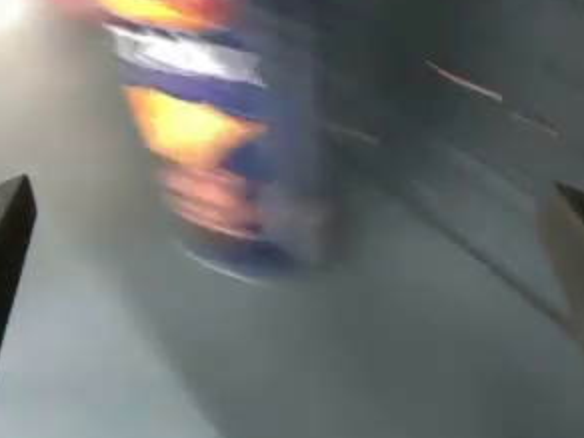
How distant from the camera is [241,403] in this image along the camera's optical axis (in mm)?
308

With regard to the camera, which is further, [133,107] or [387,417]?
[133,107]

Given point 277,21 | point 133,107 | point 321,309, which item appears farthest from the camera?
point 133,107

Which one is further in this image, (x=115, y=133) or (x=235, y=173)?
(x=115, y=133)

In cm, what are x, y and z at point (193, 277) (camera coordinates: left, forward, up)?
(5.5, 35.5, -3.2)

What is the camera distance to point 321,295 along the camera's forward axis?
344 millimetres

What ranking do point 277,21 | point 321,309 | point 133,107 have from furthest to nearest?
point 133,107 > point 321,309 > point 277,21

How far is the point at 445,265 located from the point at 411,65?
0.11 m

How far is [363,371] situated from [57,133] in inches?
10.16

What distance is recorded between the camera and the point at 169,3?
240 mm

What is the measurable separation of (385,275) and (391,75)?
0.11 meters

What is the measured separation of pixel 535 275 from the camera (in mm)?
343

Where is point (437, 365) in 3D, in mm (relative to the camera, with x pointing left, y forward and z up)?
(-68, 317, -70)

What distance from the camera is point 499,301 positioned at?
0.34 m

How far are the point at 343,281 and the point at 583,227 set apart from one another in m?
0.24

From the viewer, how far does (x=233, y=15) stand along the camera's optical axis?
24.9 centimetres

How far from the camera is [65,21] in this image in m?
0.52

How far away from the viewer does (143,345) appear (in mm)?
329

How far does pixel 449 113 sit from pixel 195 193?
138 mm

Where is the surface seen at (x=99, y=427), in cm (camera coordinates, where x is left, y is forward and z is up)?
(9.1, 30.1, -9.8)

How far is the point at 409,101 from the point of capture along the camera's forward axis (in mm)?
361

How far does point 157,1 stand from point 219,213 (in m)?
0.11

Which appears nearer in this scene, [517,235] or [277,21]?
[277,21]
